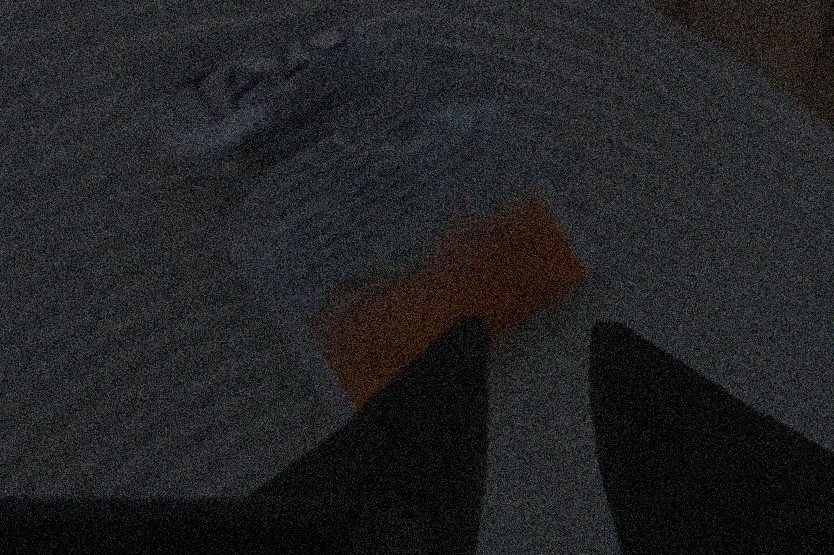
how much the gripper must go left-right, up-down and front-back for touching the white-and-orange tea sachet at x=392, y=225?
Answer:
left by 30 mm; up by 6 mm; forward by 44 mm
